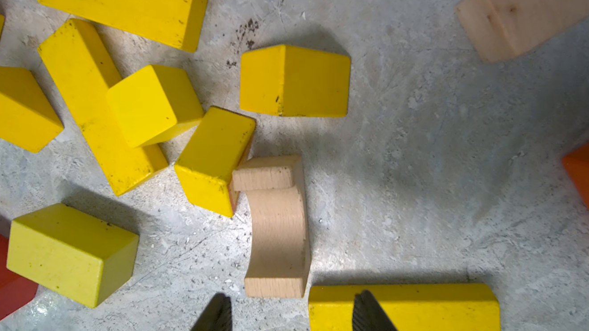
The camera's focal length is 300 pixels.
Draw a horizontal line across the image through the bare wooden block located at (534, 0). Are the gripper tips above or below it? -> below
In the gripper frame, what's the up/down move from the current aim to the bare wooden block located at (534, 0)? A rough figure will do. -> up 0.08 m
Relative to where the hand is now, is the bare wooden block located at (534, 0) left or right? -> right
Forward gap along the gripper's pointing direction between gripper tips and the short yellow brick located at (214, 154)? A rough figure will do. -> 0.07 m
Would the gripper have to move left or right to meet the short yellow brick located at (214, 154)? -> left
